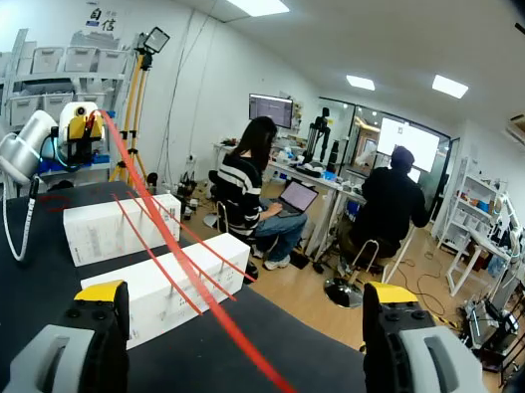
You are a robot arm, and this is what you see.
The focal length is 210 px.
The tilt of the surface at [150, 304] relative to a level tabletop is 89 degrees.
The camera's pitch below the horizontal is 19 degrees.
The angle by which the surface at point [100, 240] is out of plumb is 1 degree.
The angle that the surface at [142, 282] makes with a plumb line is 89 degrees.
